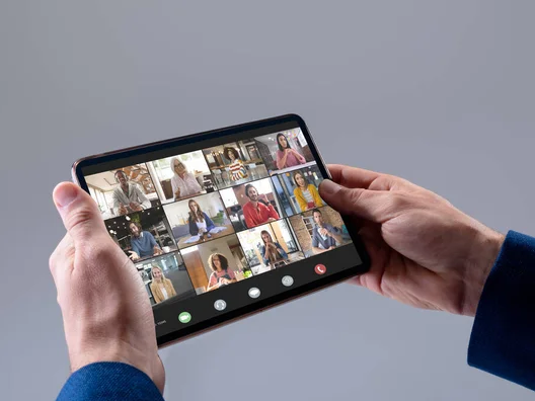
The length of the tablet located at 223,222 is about 270 mm.
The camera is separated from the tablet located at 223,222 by 794 mm.
